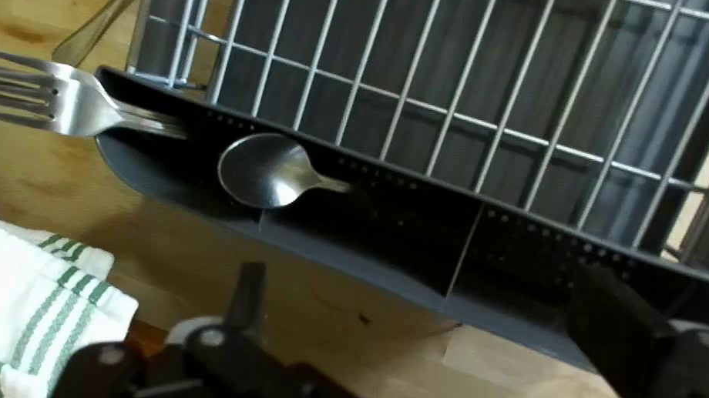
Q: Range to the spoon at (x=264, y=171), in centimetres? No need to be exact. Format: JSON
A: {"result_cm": 26}
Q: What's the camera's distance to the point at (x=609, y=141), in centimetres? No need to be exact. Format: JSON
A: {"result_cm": 34}
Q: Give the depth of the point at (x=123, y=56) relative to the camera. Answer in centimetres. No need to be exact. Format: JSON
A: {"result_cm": 45}
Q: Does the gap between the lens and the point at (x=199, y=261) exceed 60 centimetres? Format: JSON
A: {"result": false}
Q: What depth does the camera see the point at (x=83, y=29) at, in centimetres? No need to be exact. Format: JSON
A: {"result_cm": 45}
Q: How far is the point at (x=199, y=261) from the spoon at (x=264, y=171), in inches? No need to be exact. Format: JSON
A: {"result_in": 9}
